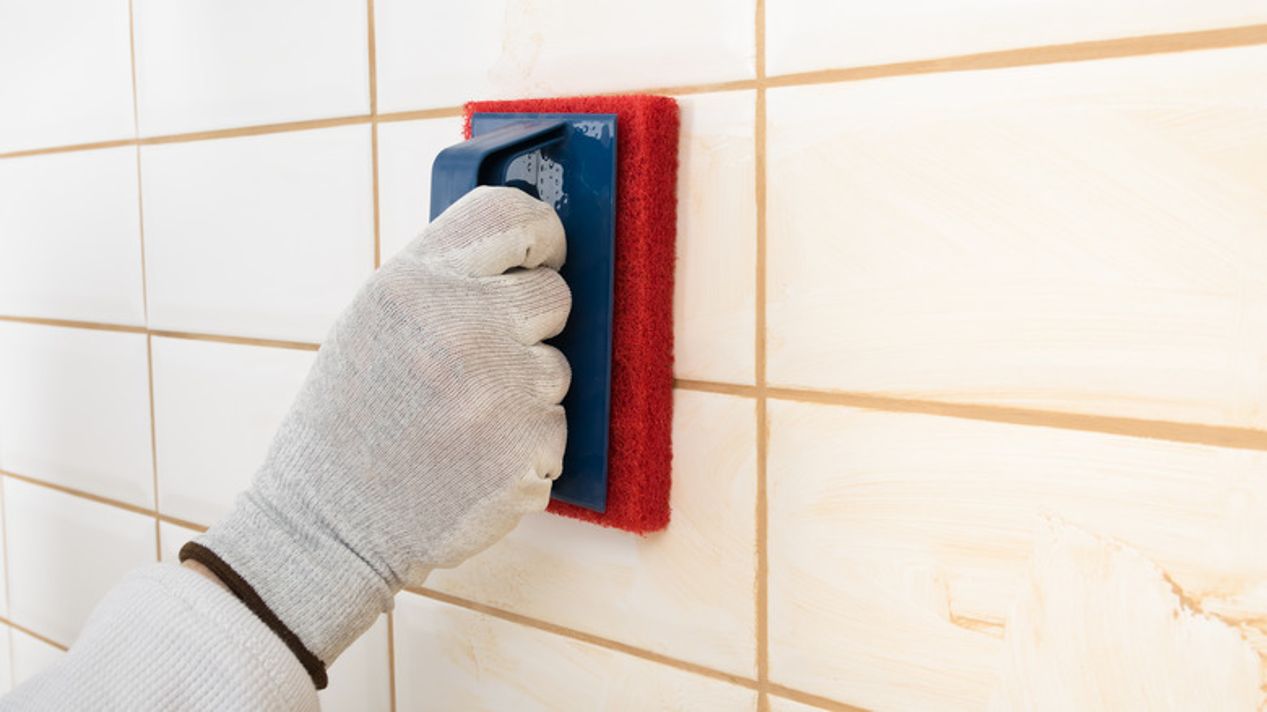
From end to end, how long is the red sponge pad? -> From one end to the other, the red sponge pad is roughly 14.5 cm.
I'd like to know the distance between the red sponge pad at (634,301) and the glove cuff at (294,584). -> The straight-line distance between the red sponge pad at (634,301) and the glove cuff at (294,584) is 14.1 cm.
